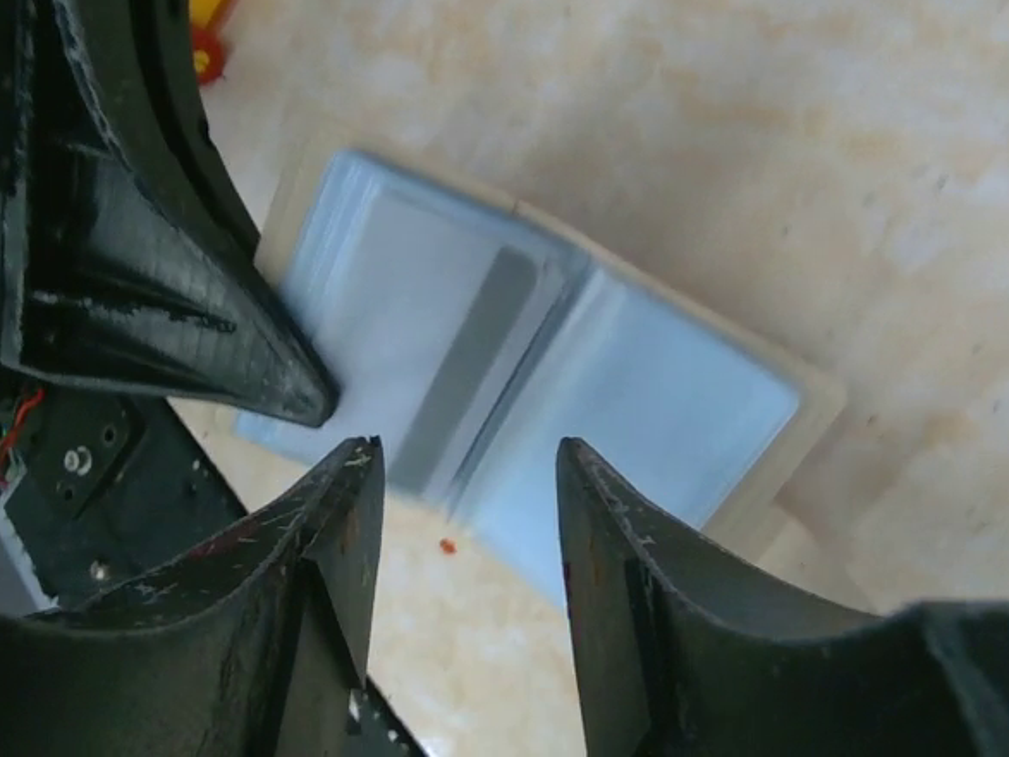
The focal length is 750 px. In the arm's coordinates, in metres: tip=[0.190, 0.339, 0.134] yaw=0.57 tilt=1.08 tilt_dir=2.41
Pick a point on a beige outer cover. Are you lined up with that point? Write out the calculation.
Beige outer cover: at (734, 525)
Going straight down, the gripper lands at: (623, 456)
Offset right in the image ~ 0.042 m
Offset up in the image ~ -0.018 m
Image right, in the arm's axes = (cos(yaw), sin(yaw)) = (cos(0.57), sin(0.57)) = (0.842, 0.540)
Image up, in the arm's axes = (-sin(yaw), cos(yaw)) = (-0.540, 0.842)
Move = offset right * image right + offset up * image up = 0.042 * (0.842, 0.540) + (-0.018) * (-0.540, 0.842) = (0.045, 0.008) m
Goal = tip + move = (0.190, 0.339) + (0.045, 0.008) = (0.235, 0.347) m
Length of the move = sqrt(0.045**2 + 0.008**2) = 0.046 m
Lined up (within 0.02 m)? 0.046 >= 0.02, so no
